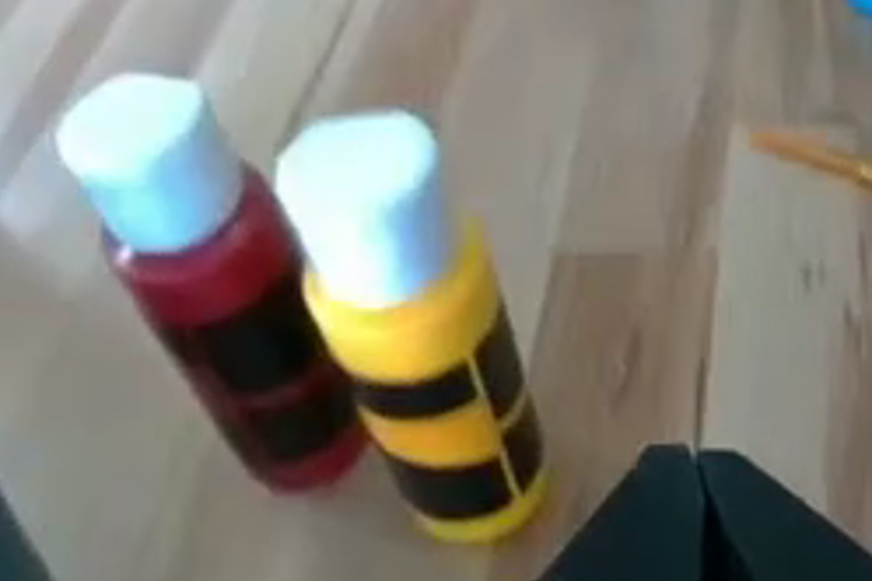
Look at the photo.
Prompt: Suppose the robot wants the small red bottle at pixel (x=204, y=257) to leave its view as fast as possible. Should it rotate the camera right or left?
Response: right

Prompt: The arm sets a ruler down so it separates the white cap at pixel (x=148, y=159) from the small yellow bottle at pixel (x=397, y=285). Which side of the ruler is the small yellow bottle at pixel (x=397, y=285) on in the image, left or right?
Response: right

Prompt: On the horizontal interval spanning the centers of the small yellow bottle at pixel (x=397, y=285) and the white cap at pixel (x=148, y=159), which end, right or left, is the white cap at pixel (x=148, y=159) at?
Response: left

